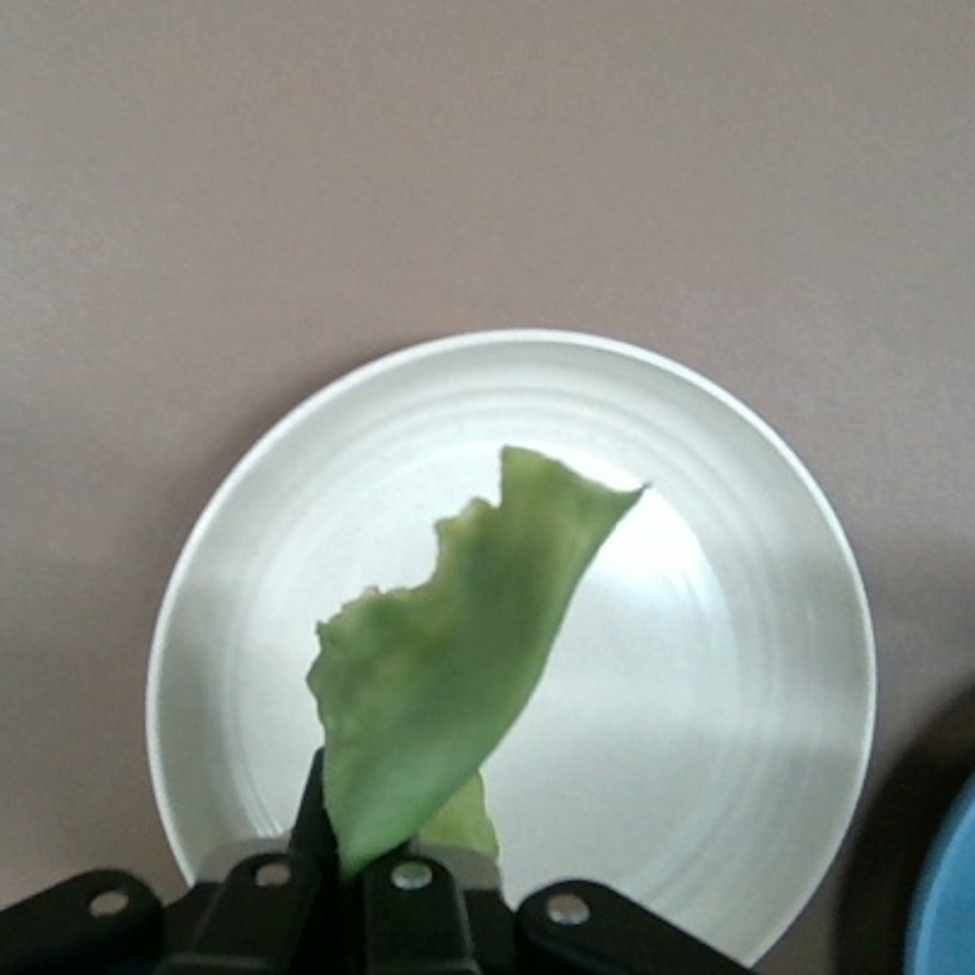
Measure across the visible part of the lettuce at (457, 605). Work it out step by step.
Real size ≈ 5.9 cm
Edge pixels: (338, 841), (536, 452)
Size in pixels = √((536 - 338)² + (841 - 452)²) = 436 px
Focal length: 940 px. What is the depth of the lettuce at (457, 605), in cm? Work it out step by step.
Distance = focal length × real size / size in pixels = 940 × 5.9 / 436 = 12.7 cm
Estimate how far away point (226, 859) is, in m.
0.126
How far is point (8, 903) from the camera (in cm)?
25.9
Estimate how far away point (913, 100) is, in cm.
28.4
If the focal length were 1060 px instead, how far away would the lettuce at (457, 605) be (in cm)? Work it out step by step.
Distance = focal length × real size / size in pixels = 1060 × 5.9 / 436 = 14.3 cm
